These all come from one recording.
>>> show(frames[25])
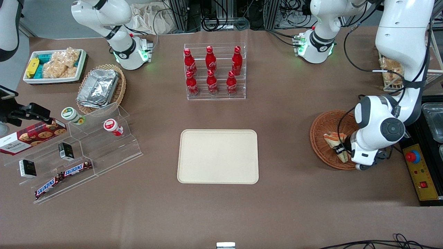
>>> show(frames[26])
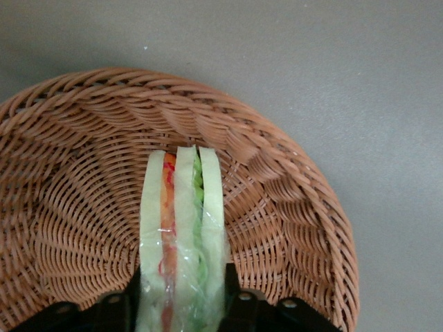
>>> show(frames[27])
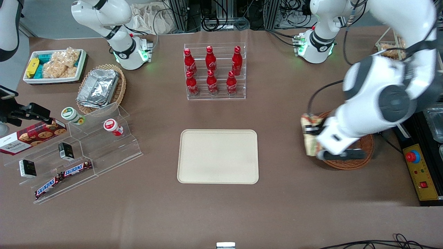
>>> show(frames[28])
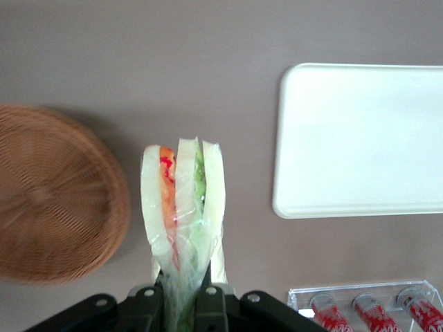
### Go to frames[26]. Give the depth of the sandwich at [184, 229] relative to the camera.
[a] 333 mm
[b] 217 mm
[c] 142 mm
[c] 142 mm

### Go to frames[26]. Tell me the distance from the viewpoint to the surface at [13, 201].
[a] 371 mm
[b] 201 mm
[b] 201 mm

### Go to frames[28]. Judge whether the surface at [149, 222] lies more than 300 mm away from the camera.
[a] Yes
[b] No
[b] No

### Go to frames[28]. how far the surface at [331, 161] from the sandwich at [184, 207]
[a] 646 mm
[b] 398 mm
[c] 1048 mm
[b] 398 mm

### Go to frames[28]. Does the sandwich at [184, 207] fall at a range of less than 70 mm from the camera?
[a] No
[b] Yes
[a] No

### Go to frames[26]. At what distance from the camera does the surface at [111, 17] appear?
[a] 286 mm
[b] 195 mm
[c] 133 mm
[b] 195 mm

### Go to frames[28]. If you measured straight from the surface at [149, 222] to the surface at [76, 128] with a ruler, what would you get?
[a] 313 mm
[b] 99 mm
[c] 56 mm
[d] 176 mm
[a] 313 mm

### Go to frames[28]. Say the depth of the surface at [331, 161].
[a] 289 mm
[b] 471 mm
[b] 471 mm

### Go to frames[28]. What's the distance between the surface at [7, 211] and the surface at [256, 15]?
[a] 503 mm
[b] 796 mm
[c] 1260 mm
[a] 503 mm

